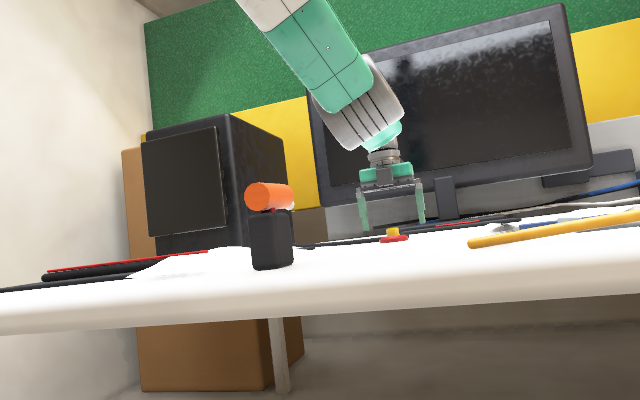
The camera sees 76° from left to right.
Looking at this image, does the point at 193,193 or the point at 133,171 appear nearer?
the point at 193,193

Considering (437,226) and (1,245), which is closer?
(437,226)

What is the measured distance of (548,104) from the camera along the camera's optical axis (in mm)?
1616

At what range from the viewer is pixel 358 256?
22.21 inches

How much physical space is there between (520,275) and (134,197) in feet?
8.18

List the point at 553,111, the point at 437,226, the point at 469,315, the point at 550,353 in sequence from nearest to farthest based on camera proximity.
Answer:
1. the point at 437,226
2. the point at 553,111
3. the point at 550,353
4. the point at 469,315

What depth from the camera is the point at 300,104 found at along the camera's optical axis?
2.57m

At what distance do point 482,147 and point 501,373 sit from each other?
3.725 feet

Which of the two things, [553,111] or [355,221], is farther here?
[355,221]

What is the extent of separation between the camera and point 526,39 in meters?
1.65

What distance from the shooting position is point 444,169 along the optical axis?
1.73 metres

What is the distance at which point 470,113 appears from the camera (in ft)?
5.58

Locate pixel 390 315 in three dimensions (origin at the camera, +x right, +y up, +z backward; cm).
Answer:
(51.6, -84.5, -301.5)

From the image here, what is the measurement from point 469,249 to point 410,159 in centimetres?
136.6

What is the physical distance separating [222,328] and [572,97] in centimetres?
198.1

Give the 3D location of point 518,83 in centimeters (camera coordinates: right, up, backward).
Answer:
(79.5, 46.7, -165.2)

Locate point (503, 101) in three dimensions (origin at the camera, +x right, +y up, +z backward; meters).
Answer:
(0.742, 0.398, -1.666)

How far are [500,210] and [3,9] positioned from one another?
104.60 inches

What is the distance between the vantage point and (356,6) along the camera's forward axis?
103.81 inches

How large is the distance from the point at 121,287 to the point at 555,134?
5.340ft

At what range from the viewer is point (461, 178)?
171.1cm

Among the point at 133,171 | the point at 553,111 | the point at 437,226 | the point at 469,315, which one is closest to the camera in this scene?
the point at 437,226

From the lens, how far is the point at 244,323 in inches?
87.17
